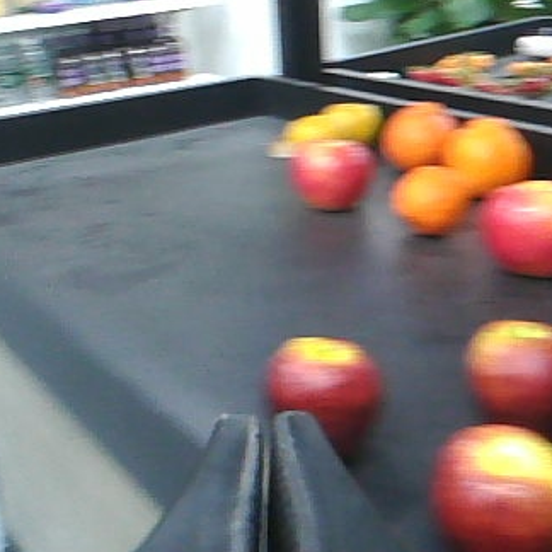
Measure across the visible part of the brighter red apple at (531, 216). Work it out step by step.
Physical size ≈ 9.2 cm
Edge pixels: (531, 181), (531, 275)
Size in pixels = 275 - 181 = 94 px
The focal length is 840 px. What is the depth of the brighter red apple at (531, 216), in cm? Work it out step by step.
Distance = focal length × physical size / size in pixels = 840 × 9.2 / 94 = 82.2 cm
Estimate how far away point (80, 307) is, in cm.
82.5
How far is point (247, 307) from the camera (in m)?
0.807
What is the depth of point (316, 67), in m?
1.546
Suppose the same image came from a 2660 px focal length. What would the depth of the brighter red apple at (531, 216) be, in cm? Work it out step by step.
Distance = focal length × physical size / size in pixels = 2660 × 9.2 / 94 = 260.3 cm
